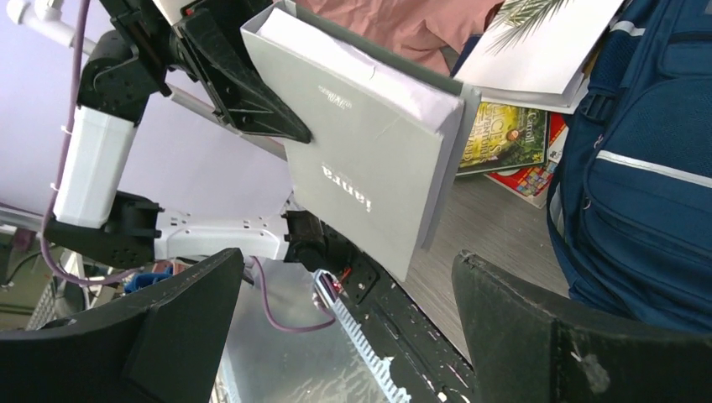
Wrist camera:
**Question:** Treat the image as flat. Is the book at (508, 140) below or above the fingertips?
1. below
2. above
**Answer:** 2. above

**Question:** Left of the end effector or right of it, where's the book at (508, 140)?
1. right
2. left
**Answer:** 1. right

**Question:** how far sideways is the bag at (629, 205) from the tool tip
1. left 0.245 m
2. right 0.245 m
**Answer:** 2. right 0.245 m

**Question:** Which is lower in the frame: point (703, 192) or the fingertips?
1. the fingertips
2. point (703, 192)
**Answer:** 1. the fingertips

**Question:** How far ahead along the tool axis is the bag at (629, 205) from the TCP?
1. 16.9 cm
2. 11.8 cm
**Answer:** 2. 11.8 cm

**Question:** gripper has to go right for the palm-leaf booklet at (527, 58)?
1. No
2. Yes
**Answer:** 2. Yes

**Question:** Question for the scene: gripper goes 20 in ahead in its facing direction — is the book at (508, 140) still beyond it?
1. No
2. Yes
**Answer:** 1. No

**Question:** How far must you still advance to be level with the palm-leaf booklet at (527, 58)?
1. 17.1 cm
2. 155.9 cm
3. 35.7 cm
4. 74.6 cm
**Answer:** 3. 35.7 cm

